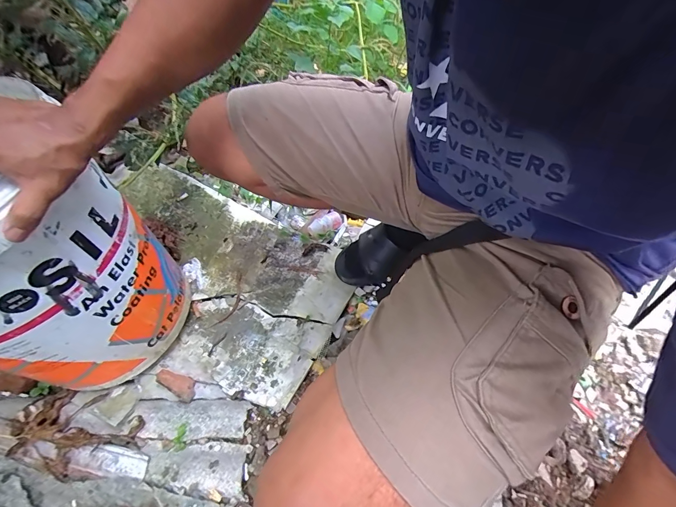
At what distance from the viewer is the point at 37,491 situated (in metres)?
0.452

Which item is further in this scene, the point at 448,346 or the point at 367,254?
the point at 367,254

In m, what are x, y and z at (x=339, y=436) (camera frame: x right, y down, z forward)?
(0.001, 0.132, 0.239)

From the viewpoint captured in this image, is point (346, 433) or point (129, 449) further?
point (129, 449)

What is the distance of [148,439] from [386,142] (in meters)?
0.552

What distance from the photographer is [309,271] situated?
2.245 feet

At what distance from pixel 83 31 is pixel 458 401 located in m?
0.657

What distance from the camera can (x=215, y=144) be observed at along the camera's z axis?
1.489ft

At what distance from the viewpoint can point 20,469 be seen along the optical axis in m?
0.459

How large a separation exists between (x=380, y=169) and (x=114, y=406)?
535mm

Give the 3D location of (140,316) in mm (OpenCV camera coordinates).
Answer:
(-290, 93, 486)

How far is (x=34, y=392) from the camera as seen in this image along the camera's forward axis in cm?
52.8

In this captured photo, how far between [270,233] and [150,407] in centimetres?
38.2

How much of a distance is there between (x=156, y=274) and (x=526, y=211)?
502 millimetres

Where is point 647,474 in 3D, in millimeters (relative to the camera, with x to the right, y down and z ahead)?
(208, 149, 222)

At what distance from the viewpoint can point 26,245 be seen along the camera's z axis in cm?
31.8

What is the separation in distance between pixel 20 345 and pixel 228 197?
0.469 metres

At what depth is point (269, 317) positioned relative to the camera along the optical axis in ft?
2.086

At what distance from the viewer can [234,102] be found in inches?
17.15

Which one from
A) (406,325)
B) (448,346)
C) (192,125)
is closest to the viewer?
(448,346)

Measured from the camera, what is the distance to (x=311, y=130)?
0.422 meters

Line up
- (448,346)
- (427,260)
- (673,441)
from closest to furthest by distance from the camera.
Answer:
(673,441), (448,346), (427,260)
